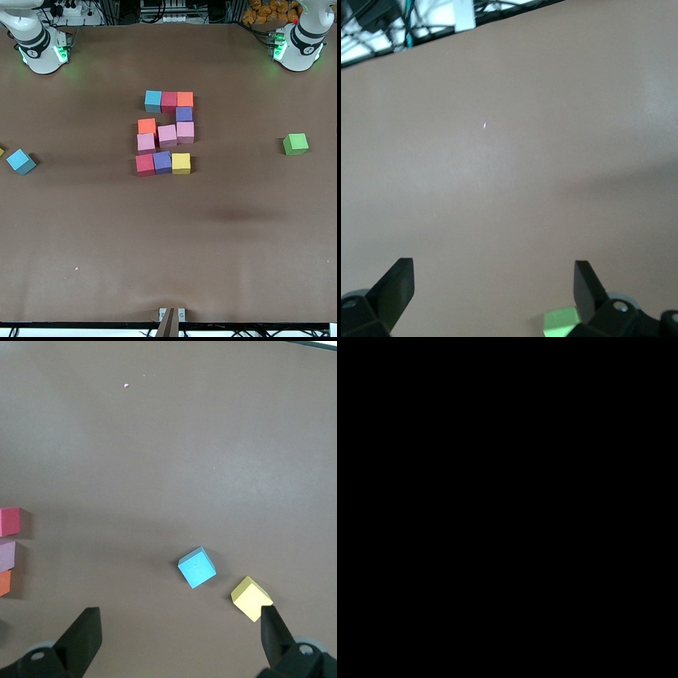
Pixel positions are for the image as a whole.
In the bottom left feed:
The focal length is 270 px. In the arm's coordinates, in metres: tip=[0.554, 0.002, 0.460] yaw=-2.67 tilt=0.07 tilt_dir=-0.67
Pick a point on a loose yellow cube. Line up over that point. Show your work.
Loose yellow cube: at (252, 599)
Spot straight below the gripper: (199, 525)
Gap right in the image ~ 0.111 m
Gap up in the image ~ -0.150 m
Image right, in the arm's axes = (cos(yaw), sin(yaw)) = (cos(-2.67), sin(-2.67)) = (-0.891, -0.454)
Image up, in the arm's axes = (-sin(yaw), cos(yaw)) = (0.454, -0.891)
Move = gap right * image right + gap up * image up = 0.111 * (-0.891, -0.454) + (-0.150) * (0.454, -0.891) = (-0.167, 0.083) m
Goal = tip + move = (0.554, 0.002) + (-0.167, 0.083) = (0.387, 0.085) m
Distance to move = sqrt((-0.167)**2 + 0.083**2) = 0.186 m
Lined up before moving (within 0.02 m)? 0.186 >= 0.02, so no
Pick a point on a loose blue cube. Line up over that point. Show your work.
Loose blue cube: at (196, 567)
Spot straight below the gripper: (199, 525)
Gap right in the image ~ -0.006 m
Gap up in the image ~ -0.081 m
Image right, in the arm's axes = (cos(yaw), sin(yaw)) = (cos(-2.67), sin(-2.67)) = (-0.891, -0.454)
Image up, in the arm's axes = (-sin(yaw), cos(yaw)) = (0.454, -0.891)
Move = gap right * image right + gap up * image up = -0.006 * (-0.891, -0.454) + (-0.081) * (0.454, -0.891) = (-0.031, 0.075) m
Goal = tip + move = (0.554, 0.002) + (-0.031, 0.075) = (0.523, 0.077) m
Distance to move = sqrt((-0.031)**2 + 0.075**2) = 0.081 m
Lined up before moving (within 0.02 m)? 0.081 >= 0.02, so no
